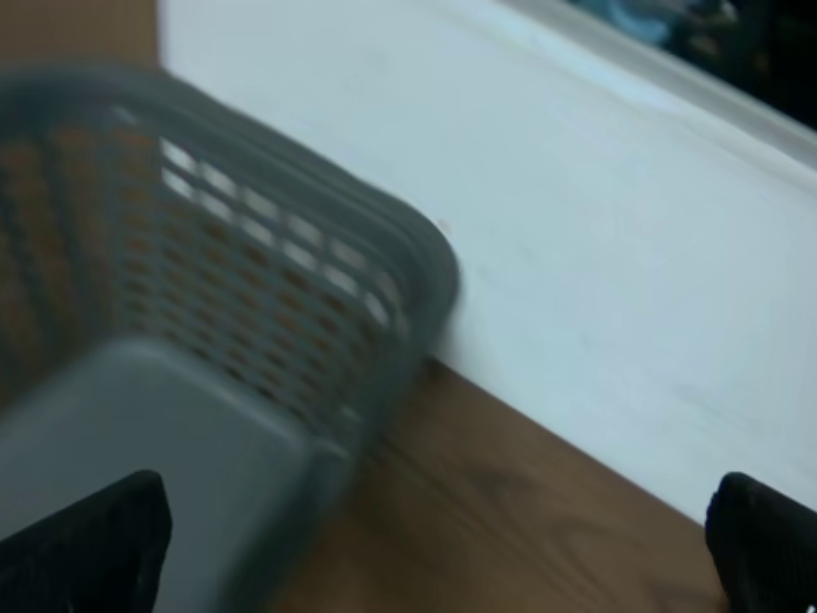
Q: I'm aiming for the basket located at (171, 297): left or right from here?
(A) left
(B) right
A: A
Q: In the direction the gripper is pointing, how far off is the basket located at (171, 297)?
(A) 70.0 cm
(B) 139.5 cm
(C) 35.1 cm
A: C
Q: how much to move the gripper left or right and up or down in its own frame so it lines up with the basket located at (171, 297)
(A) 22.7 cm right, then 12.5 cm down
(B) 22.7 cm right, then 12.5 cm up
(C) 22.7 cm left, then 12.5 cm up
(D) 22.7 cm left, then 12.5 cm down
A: D
